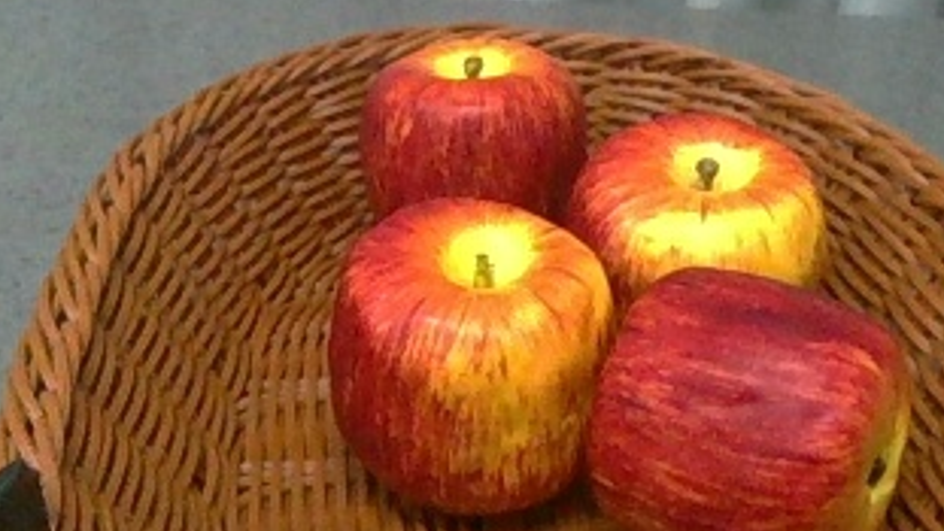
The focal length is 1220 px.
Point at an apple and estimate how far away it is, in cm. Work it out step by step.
Location: (751, 402)
Endpoints: (600, 389), (895, 469)
Apparent size = sqrt((895 - 600)^2 + (469 - 389)^2) = 306 px
True size: about 6.5 cm
Distance = focal length * true size / apparent size = 1220 * 6.5 / 306 = 25.9 cm
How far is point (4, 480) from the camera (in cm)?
9.4
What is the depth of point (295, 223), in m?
0.390
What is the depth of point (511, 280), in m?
0.273
